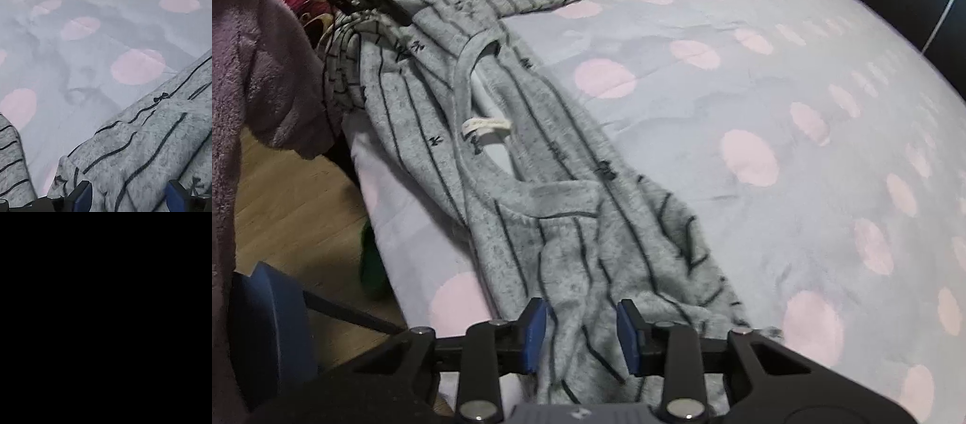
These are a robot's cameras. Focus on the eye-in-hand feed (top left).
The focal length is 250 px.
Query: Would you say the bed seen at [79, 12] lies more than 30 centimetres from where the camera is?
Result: yes
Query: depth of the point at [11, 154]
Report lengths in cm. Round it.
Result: 28 centimetres
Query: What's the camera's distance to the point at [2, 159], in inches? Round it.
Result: 11 inches
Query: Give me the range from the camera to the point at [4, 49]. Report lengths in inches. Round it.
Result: 17 inches
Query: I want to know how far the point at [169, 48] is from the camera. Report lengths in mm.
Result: 345 millimetres
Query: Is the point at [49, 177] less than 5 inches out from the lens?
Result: no
